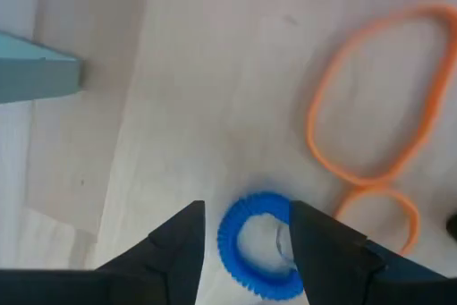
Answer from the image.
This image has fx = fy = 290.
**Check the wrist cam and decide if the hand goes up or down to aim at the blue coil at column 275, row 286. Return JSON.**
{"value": "down"}

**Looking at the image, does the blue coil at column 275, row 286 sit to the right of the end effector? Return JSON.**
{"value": true}

